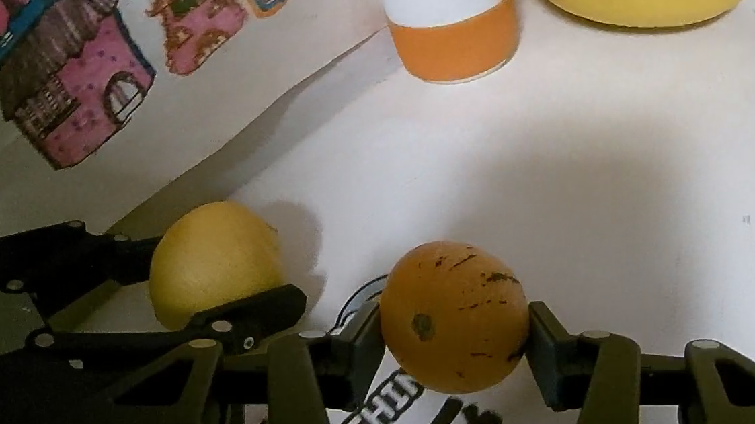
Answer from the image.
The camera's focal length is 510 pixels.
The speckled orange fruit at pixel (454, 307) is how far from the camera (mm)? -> 124
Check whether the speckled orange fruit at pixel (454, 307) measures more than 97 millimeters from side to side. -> No.
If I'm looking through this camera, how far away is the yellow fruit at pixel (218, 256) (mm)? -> 174
